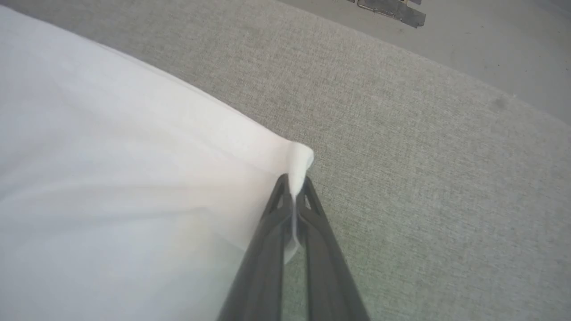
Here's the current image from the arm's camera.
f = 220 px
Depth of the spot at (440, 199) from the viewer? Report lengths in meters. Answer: 0.119 meters
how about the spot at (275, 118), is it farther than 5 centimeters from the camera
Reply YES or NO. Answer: YES
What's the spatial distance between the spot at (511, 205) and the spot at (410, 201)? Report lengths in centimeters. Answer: 6.6 centimeters
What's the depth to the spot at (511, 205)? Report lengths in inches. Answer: 4.9 inches
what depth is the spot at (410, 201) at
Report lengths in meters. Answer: 0.117 meters
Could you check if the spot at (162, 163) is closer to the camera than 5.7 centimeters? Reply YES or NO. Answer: NO
